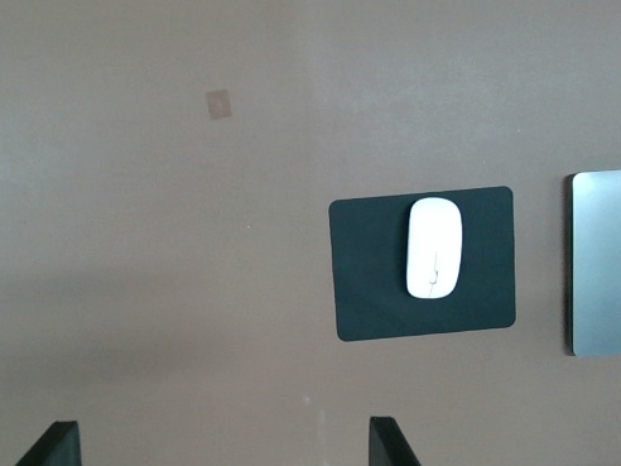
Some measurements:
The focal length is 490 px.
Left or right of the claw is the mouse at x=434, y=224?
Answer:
Right.
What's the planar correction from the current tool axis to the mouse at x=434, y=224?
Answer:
202 mm right, then 50 mm up.
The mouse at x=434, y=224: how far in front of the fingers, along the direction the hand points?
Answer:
373 mm.
